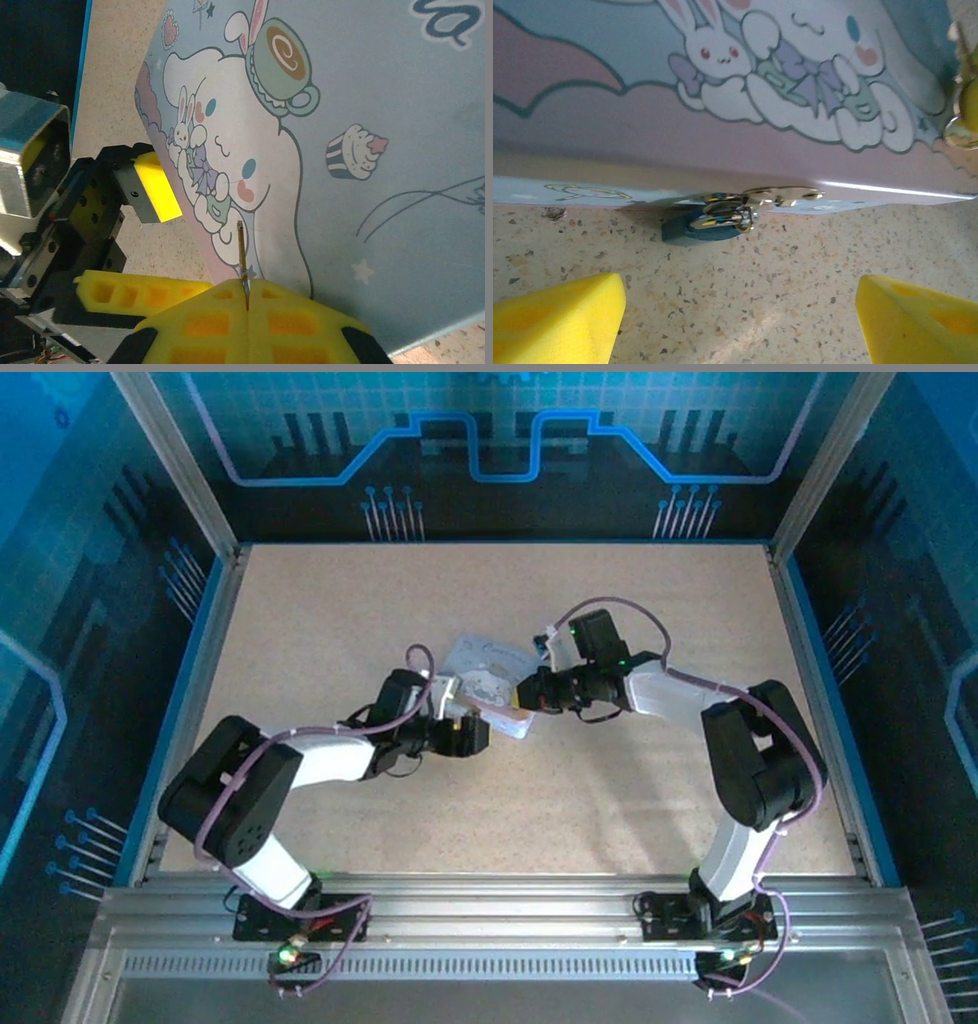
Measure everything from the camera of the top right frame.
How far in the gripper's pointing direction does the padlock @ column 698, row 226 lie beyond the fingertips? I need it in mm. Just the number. 8
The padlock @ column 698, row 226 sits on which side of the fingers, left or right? left
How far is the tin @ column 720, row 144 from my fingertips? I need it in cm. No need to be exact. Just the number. 6
